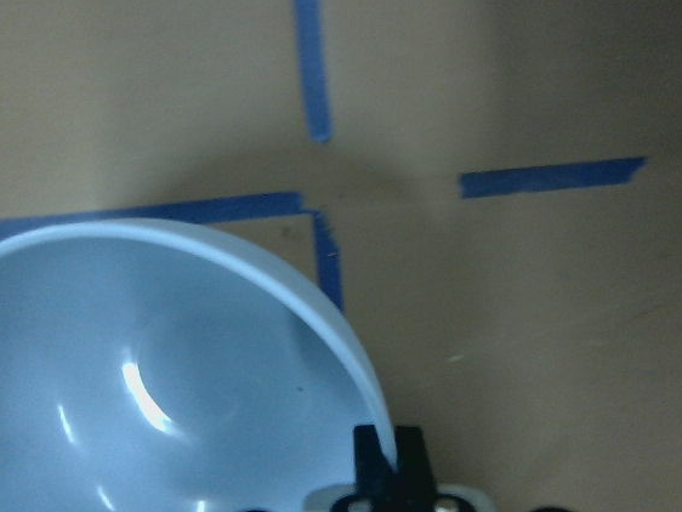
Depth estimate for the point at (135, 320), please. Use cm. 19.3
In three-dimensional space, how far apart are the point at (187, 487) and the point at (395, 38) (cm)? 18.2
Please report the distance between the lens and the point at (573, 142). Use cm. 21.9
